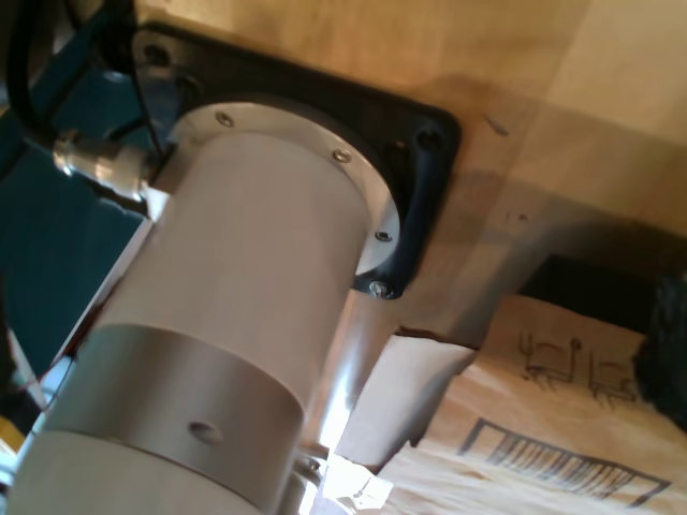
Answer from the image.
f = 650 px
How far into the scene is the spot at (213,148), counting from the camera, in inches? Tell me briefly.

11.4 inches, roughly.

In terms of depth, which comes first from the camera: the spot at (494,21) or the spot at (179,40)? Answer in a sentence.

It looks like the spot at (494,21) is nearer.

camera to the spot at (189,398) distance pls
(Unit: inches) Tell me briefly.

8.5 inches.

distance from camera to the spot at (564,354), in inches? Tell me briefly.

Estimated at 9.6 inches.

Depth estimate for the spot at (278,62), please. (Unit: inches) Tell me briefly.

Maybe 10.8 inches.

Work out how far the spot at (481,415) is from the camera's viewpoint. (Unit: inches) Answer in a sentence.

I'd estimate 10.2 inches.

